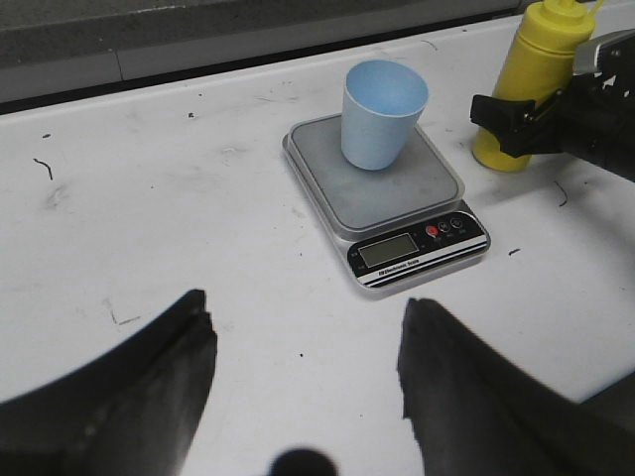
<question>How far away does pixel (521, 41) sit from the point where this was shot? Roughly is fine.</question>
<answer>around 18 inches</answer>
<question>Relative to the camera, is pixel (181, 129) farther off than pixel (589, 440)? Write 1 for yes and 0 for no.</question>
<answer>1</answer>
<question>How far back from the lens is pixel (527, 27)? Roughly is fine.</question>
<answer>around 17 inches</answer>
<question>Report the depth value at pixel (31, 195). Roughly is fine.</question>
<answer>around 18 inches</answer>
<question>What distance separates pixel (605, 345) from pixel (527, 27)? Roughly is fine.</question>
<answer>around 11 inches</answer>
<question>What distance is pixel (605, 345) from the camera at? Roughly is fine.</question>
<answer>around 17 inches</answer>
